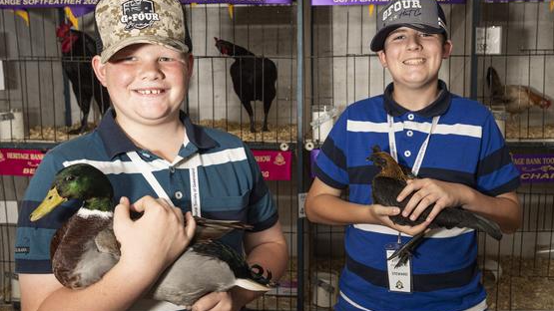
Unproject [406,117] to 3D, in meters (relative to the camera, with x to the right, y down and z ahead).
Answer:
(0.40, -0.12, 1.61)

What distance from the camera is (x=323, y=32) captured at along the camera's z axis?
3.80 meters

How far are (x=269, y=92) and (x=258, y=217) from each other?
6.81 feet

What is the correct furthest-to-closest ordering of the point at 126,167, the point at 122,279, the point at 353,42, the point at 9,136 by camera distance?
1. the point at 353,42
2. the point at 9,136
3. the point at 126,167
4. the point at 122,279

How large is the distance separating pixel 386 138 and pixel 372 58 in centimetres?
231

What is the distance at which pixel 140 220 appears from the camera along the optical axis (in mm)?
815

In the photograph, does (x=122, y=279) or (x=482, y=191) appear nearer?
(x=122, y=279)

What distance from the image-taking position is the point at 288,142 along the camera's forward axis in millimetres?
3038

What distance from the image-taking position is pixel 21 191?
3.82m

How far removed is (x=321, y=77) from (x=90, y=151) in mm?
2934

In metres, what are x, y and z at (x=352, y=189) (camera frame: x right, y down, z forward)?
(0.24, 0.11, 1.67)

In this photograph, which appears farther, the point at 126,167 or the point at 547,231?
the point at 547,231

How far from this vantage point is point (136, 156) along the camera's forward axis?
1050mm

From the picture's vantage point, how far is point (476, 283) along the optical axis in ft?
5.10

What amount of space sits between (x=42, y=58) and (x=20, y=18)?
1.05 ft

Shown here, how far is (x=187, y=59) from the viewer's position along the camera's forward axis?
3.52 ft

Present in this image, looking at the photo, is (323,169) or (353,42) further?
(353,42)

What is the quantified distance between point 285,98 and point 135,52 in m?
2.87

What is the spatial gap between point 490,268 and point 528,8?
71.0 inches

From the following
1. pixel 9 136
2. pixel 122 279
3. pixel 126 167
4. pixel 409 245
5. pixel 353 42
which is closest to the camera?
pixel 122 279

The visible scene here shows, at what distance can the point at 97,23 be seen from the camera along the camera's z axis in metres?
1.03

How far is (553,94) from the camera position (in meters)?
3.68

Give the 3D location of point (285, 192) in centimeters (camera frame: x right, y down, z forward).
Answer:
(7, 28, 402)
